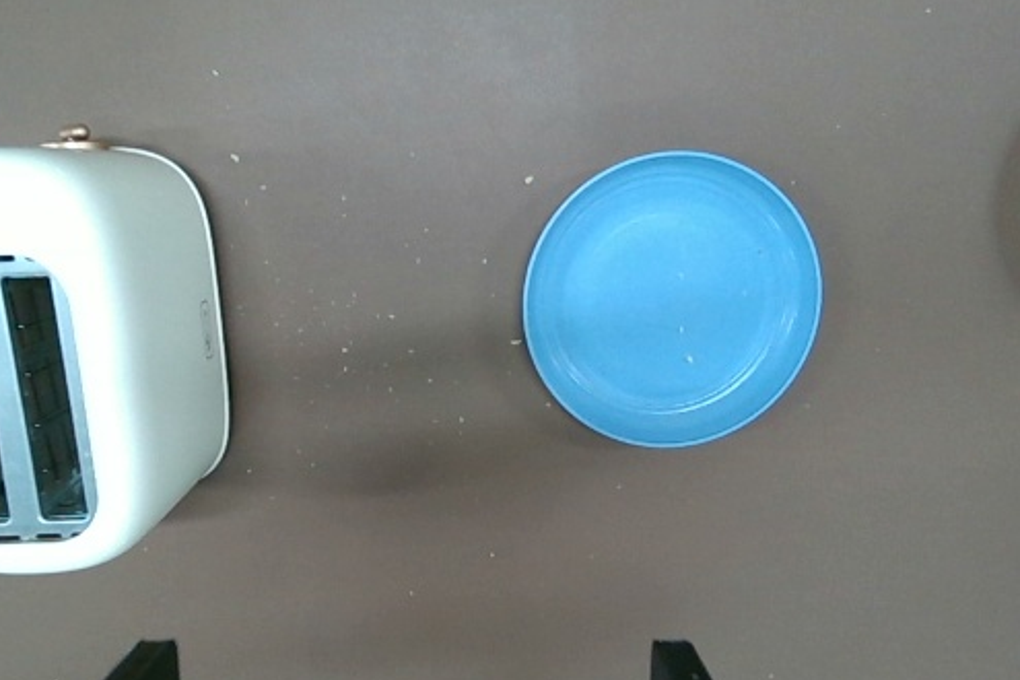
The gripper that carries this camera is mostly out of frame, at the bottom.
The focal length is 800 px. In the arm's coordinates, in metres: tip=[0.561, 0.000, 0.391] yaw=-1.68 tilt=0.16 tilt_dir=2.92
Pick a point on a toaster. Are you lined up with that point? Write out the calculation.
Toaster: pixel (38, 283)
Where the gripper would land: (462, 304)
Gap right in the picture ≈ -0.220 m
Gap up in the picture ≈ 0.039 m
Picture right, in the arm's axes = (cos(yaw), sin(yaw)) = (cos(-1.68), sin(-1.68)) = (-0.109, -0.994)
Picture up, in the arm's axes = (-sin(yaw), cos(yaw)) = (0.994, -0.109)
Move = gap right × picture right + gap up × picture up = -0.220 × (-0.109, -0.994) + 0.039 × (0.994, -0.109) = (0.063, 0.214) m
New position = tip + move = (0.561, 0.000) + (0.063, 0.214) = (0.624, 0.214) m
Distance to move = √(0.063² + 0.214²) = 0.223 m
Lined up (within 0.02 m)? 0.223 ≥ 0.02, so no
